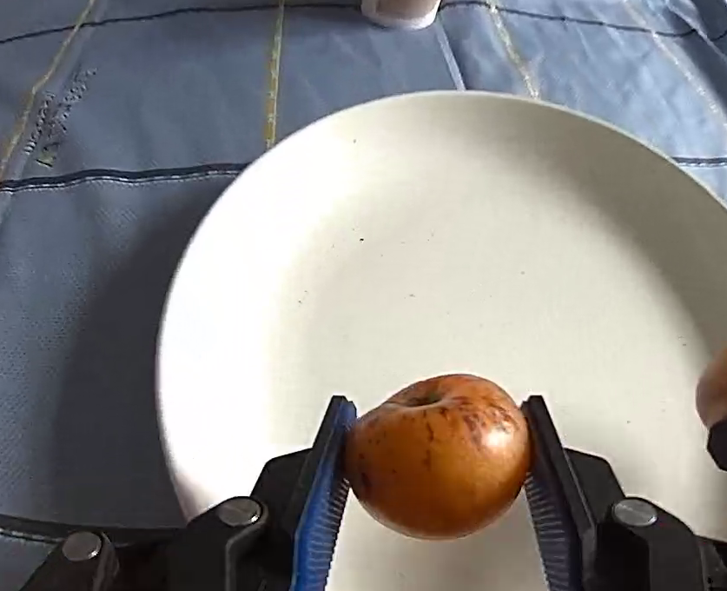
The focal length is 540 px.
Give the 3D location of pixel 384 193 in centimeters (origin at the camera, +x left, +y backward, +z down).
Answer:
(-0.9, -22.6, -4.4)

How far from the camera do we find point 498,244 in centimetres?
22.4

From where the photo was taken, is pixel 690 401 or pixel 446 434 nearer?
pixel 446 434

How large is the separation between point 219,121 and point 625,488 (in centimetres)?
25.4

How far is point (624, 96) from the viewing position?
308 millimetres

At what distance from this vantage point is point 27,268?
8.21 inches

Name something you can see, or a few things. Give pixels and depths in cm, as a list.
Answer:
- orange-brown apple [439, 465]: 9.3 cm
- white plate [487, 230]: 22.7 cm
- blue checked tablecloth [9, 230]: 21.8 cm

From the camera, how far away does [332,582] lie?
0.141 m

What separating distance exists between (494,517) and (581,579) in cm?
3.5

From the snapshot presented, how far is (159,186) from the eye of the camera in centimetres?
23.7

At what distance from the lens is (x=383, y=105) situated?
224 mm

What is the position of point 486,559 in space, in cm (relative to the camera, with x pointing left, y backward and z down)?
(-3.7, -15.4, 8.6)

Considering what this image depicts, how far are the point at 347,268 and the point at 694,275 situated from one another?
160 millimetres

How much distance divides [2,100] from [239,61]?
0.531 feet

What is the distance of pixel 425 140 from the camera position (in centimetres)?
23.2

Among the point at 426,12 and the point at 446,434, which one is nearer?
the point at 446,434

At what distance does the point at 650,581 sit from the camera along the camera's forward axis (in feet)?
0.188

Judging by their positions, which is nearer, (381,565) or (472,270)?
(381,565)
